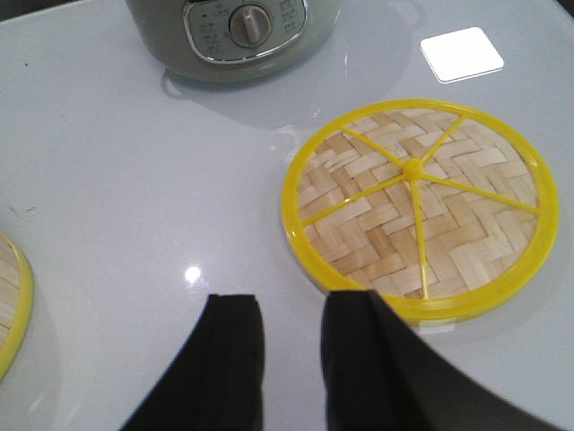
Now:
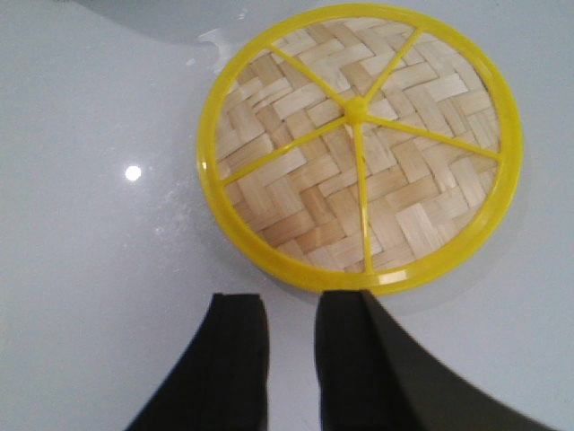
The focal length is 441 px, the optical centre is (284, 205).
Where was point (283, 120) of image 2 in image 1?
[353, 178]
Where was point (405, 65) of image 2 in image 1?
[453, 140]
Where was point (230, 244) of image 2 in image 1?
[304, 277]
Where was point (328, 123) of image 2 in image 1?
[389, 179]
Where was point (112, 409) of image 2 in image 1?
hidden
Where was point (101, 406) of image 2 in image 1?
hidden
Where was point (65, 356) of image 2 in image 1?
[161, 361]
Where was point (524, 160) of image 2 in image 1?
[562, 219]
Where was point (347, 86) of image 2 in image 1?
[404, 154]
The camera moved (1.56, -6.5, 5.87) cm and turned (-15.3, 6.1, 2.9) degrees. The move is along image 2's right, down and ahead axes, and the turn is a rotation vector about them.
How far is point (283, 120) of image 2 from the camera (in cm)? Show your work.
Match in image 1: (353, 178)
Lens distortion: small
With the camera's turn undone = (353, 178) rotated by (15.3, -6.1, -2.9) degrees = (303, 53)
Parallax in y = 53 − 120 = -67 px
Pixels from centre = 53 − 205 = -152 px
Depth = (focal length × move down − pixels from centre × move ahead) ÷ parallax = (441 × (-6.5) − (-152) × 5.87) ÷ (-67) = (-2866.5 − (-892.24)) ÷ (-67) = -1974.26 ÷ (-67) = 29.5 cm
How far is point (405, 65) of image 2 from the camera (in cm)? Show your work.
Match in image 1: (453, 140)
Lens distortion: small
With the camera's turn undone = (453, 140) rotated by (15.3, -6.1, -2.9) degrees = (405, 8)
Parallax in y = 8 − 65 = -57 px
Pixels from centre = 8 − 205 = -197 px
Depth = (focal length × move down − pixels from centre × move ahead) ÷ parallax = (441 × (-6.5) − (-197) × 5.87) ÷ (-57) = (-2866.5 − (-1156.39)) ÷ (-57) = -1710.11 ÷ (-57) = 30.0 cm
